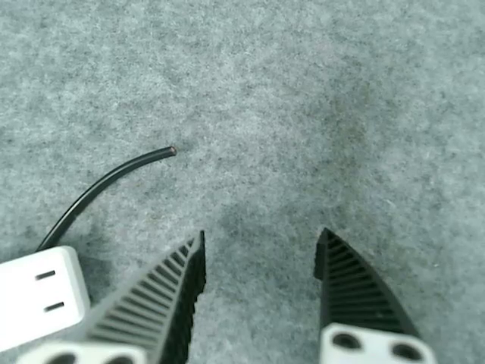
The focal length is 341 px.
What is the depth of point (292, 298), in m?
0.137
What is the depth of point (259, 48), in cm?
15.1
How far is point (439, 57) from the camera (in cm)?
15.4
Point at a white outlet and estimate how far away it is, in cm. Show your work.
Pixel: (34, 300)
Edge pixels: (24, 256), (48, 334)
Apparent span = √((48 − 24)² + (334 − 256)²) = 82 px
Real span ≈ 2.7 cm
Depth = focal length × real span ÷ apparent span = 341 × 2.7 ÷ 82 = 11.2 cm
